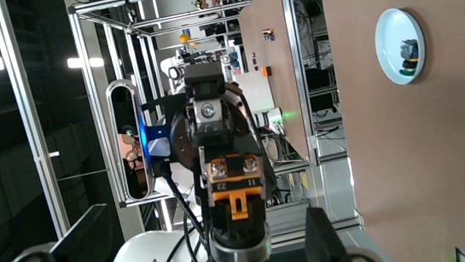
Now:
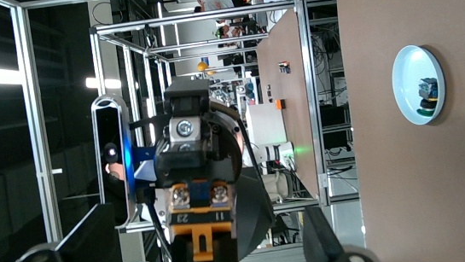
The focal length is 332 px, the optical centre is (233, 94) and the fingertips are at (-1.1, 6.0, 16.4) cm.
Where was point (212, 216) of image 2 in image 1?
[246, 182]
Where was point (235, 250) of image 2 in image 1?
[263, 208]
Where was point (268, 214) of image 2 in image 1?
[271, 178]
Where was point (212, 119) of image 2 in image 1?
[224, 99]
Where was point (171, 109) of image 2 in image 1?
[191, 93]
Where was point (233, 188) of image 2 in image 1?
[260, 159]
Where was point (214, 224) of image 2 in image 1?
[247, 189]
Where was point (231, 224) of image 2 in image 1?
[261, 188]
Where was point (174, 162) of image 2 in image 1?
[207, 141]
